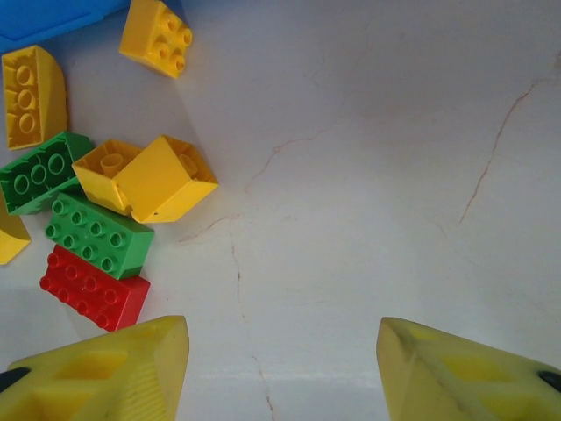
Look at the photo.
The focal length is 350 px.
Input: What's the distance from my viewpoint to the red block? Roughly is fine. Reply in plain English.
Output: The depth of the red block is 20 centimetres.
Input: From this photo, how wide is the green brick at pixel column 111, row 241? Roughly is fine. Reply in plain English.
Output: A grasp on the green brick at pixel column 111, row 241 requires a jaw opening of about 3 centimetres.
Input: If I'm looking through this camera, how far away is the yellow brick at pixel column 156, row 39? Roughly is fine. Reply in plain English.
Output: The yellow brick at pixel column 156, row 39 lies at roughly 19 centimetres from the camera.
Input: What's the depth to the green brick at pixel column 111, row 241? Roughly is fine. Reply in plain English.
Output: By my estimate, the green brick at pixel column 111, row 241 is 20 centimetres from the camera.
